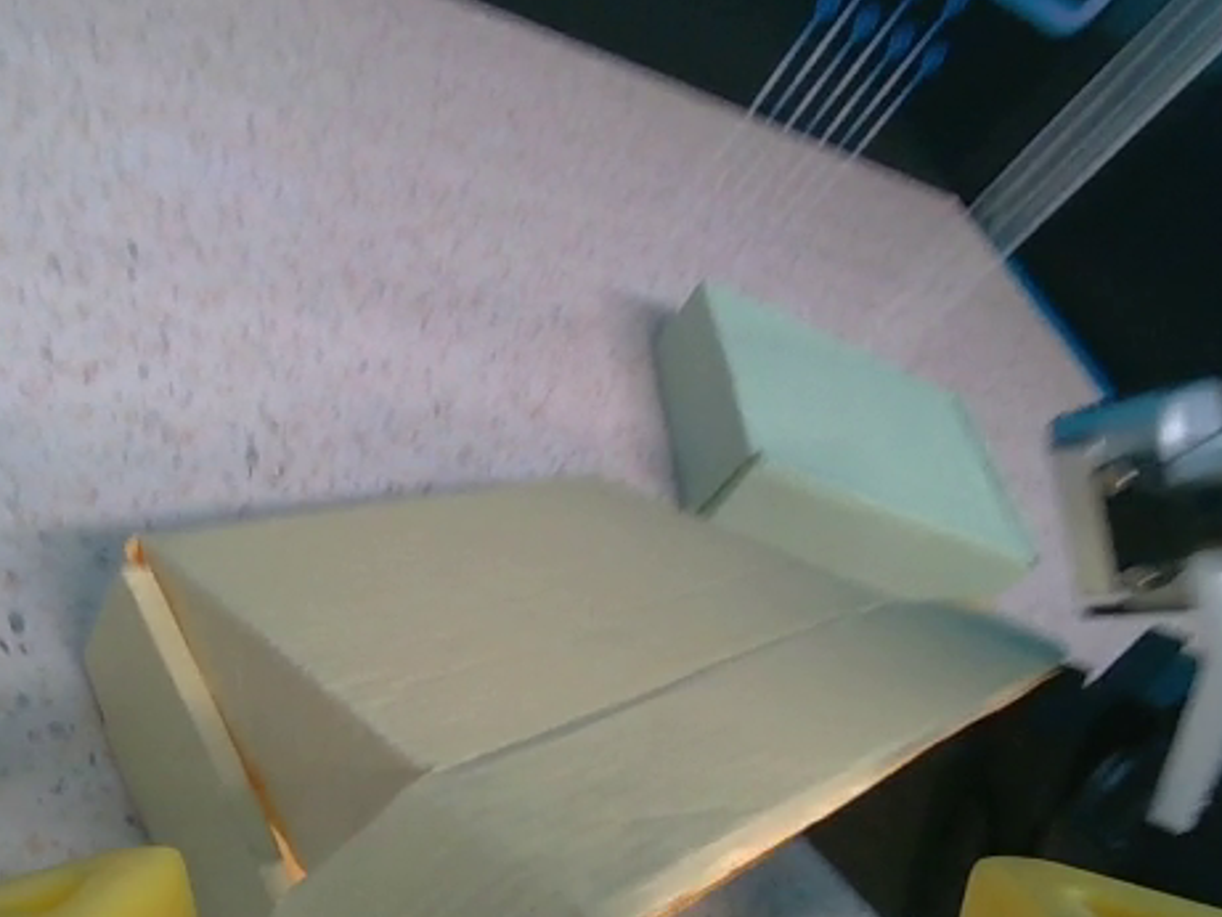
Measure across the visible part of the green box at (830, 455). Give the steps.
Physical size ≈ 17.3 cm
Opposite edges: (657, 374), (1036, 553)
Size in the image = √((1036 − 657)² + (553 − 374)²) = 419 px
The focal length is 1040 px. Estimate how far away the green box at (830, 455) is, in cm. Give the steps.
Distance = focal length × physical size ÷ size in the image = 1040 × 17.3 ÷ 419 = 42.9 cm
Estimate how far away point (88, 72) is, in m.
0.365
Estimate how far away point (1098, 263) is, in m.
0.800
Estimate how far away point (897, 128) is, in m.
0.759
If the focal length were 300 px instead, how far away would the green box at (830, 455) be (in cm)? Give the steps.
Distance = focal length × physical size ÷ size in the image = 300 × 17.3 ÷ 419 = 12.4 cm
